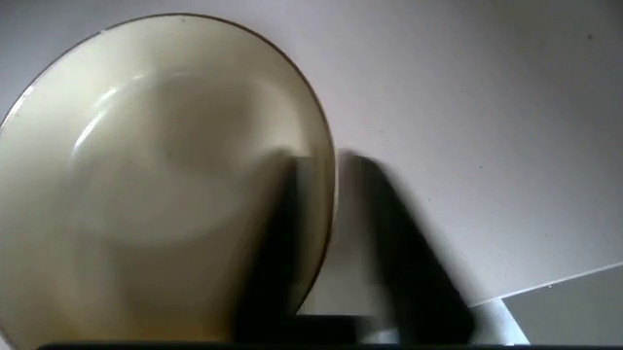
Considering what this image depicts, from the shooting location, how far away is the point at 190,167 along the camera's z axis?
15.6 cm

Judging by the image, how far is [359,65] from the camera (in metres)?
0.17

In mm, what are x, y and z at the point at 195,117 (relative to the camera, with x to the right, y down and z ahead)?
(-57, -28, 158)

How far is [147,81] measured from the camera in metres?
0.16

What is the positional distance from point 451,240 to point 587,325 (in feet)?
0.18

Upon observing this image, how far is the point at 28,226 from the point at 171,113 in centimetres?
8.4

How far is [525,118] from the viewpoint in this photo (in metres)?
0.15

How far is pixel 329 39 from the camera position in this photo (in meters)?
0.18

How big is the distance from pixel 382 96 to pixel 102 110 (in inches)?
5.68

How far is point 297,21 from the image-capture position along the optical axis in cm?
18.3

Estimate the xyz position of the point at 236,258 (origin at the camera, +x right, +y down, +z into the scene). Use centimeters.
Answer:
(-3.4, 3.8, 14.5)

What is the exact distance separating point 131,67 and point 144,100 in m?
0.02

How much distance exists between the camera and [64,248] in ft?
0.49

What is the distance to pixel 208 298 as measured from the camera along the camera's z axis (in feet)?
0.47
